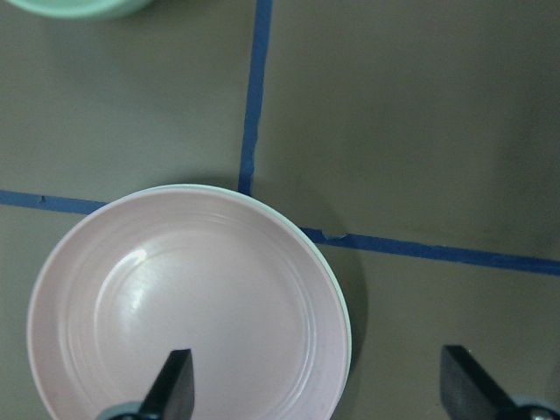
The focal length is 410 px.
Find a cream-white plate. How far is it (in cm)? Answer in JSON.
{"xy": [197, 267], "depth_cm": 29.3}
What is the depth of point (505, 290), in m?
0.284
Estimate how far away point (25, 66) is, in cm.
29.7
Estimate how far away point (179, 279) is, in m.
0.296
